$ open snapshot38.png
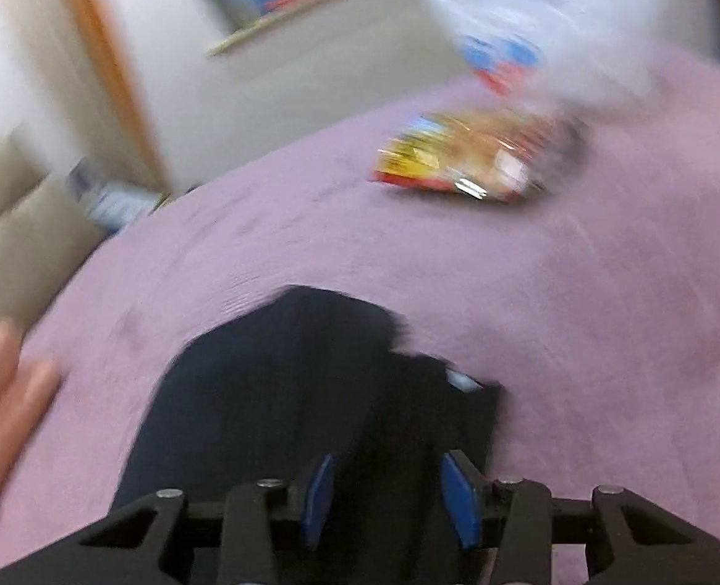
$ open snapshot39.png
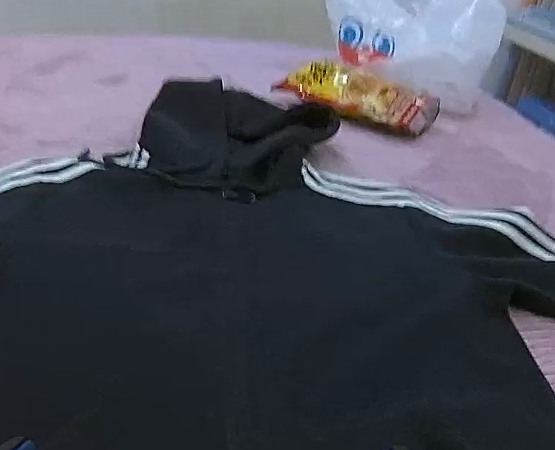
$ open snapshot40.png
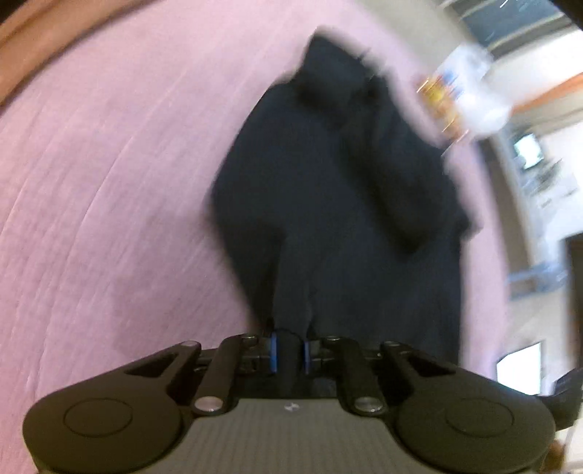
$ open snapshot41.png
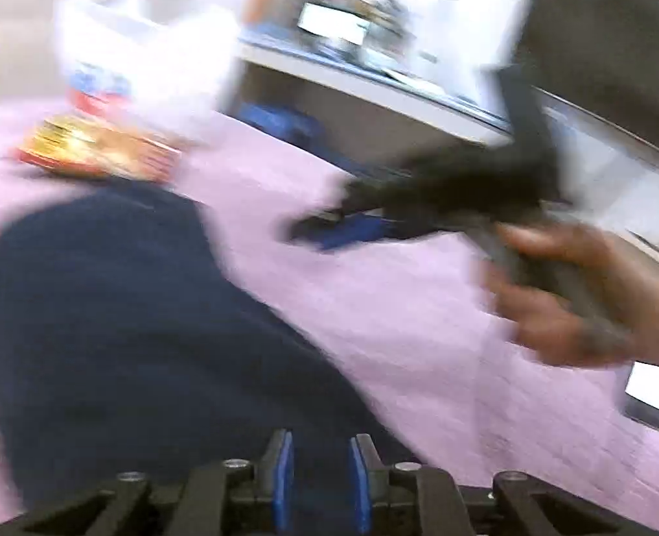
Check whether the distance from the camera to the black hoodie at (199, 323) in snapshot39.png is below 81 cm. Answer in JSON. {"value": true}
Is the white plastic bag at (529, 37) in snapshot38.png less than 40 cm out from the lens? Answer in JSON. {"value": false}
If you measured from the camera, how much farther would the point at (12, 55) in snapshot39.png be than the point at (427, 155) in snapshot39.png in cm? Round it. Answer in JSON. {"value_cm": 25}
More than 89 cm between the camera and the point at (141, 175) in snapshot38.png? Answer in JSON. {"value": true}
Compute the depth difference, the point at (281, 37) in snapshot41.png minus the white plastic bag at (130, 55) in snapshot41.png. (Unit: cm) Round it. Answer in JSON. {"value_cm": 114}
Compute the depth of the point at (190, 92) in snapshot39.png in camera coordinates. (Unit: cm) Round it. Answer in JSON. {"value_cm": 73}
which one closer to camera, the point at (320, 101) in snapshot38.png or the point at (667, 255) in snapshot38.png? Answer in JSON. {"value": "point at (667, 255) in snapshot38.png"}
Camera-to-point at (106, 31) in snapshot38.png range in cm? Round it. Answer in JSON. {"value_cm": 153}
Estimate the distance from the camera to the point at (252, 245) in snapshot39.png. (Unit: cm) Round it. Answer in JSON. {"value_cm": 49}
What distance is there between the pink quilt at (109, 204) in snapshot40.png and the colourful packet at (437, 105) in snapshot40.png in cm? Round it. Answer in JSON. {"value_cm": 89}
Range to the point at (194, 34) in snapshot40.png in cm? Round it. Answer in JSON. {"value_cm": 23}
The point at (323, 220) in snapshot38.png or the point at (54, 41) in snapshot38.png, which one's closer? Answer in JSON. {"value": "point at (323, 220) in snapshot38.png"}
